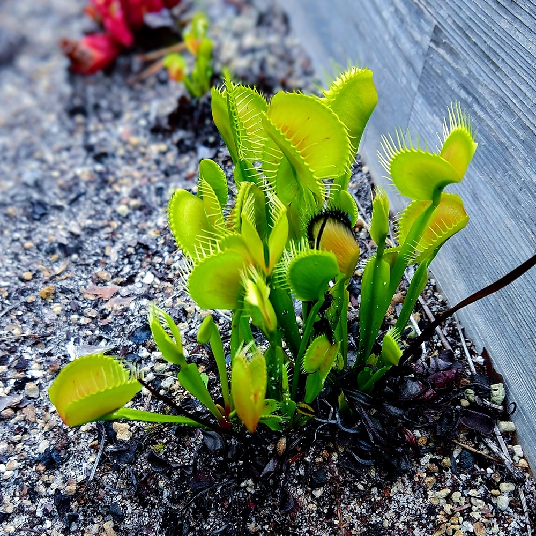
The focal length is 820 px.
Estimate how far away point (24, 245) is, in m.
0.41
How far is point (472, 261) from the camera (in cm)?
31.5
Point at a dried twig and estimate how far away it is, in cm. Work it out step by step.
Position in the image: (95, 464)
Edges: (77, 500), (103, 425)
Span in the image = sqrt((103 - 77)^2 + (500 - 425)^2) = 79 px
Actual span: about 2.9 cm
Distance = focal length * actual span / span in the image = 820 * 2.9 / 79 = 30.1 cm
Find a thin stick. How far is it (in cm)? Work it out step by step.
Position in the image: (179, 409)
Edges: (138, 380), (228, 430)
Span in the image = sqrt((228 - 138)^2 + (430 - 380)^2) = 103 px
Actual span: about 3.4 cm
Distance = focal length * actual span / span in the image = 820 * 3.4 / 103 = 27.1 cm
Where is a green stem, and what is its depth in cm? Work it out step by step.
Position in the image: (409, 247)
Edges: (386, 312), (439, 192)
Span in the image = sqrt((439 - 386)^2 + (312 - 192)^2) = 131 px
Actual span: about 4.3 cm
Distance = focal length * actual span / span in the image = 820 * 4.3 / 131 = 26.9 cm
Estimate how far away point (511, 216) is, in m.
0.29
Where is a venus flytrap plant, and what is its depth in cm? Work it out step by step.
Position in the image: (298, 250)
Edges: (205, 423), (376, 92)
Span in the image = sqrt((376 - 205)^2 + (423 - 92)^2) = 373 px
Actual span: about 11.9 cm
Distance = focal length * actual span / span in the image = 820 * 11.9 / 373 = 26.2 cm
